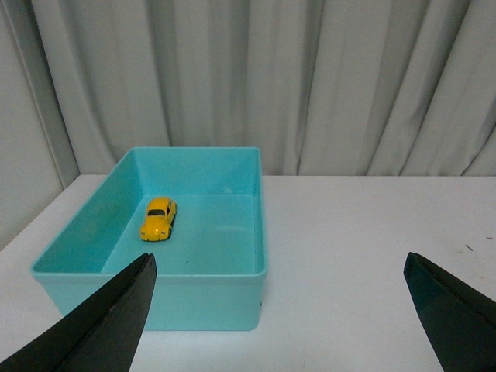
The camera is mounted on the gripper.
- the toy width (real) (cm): 4
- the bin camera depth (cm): 33
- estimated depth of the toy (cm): 49
